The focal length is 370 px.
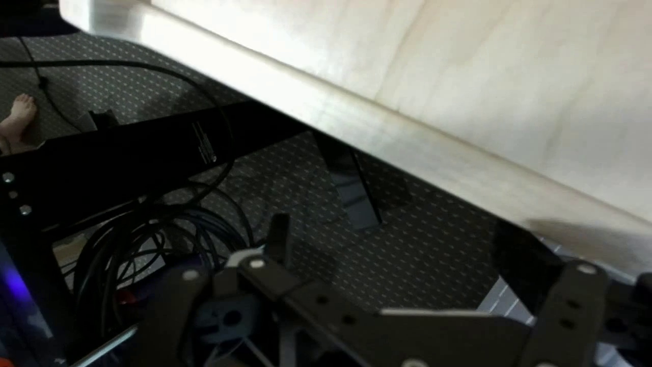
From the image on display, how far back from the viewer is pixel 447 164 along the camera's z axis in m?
0.141

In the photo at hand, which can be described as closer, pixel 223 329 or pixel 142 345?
pixel 142 345

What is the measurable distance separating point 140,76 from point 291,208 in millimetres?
592

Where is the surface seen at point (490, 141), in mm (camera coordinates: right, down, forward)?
(59, -16, 134)

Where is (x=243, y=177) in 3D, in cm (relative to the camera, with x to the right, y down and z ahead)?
(-24.0, -2.5, 108.4)

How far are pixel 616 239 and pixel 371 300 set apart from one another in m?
0.965

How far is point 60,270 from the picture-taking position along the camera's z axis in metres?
0.253

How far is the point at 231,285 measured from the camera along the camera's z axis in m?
0.113

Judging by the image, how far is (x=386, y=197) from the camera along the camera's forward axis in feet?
2.978

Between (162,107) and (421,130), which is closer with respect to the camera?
(421,130)

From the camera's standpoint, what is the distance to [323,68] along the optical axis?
0.152 m

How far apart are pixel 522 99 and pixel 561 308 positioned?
7.1 cm

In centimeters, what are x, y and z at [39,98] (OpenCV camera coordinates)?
(-96.9, -29.4, 126.5)

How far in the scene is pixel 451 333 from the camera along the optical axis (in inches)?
3.50

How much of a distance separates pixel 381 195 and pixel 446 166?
0.776 meters

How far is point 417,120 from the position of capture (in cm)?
14.3

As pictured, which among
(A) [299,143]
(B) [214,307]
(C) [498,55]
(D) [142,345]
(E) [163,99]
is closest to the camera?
(D) [142,345]

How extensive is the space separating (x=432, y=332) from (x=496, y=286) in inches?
26.33

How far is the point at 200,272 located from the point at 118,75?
4.041 feet

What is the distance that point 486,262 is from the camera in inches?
33.88

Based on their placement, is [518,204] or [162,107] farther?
[162,107]

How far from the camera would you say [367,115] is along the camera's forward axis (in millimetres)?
148

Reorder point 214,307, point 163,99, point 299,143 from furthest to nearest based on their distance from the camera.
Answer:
point 163,99
point 299,143
point 214,307
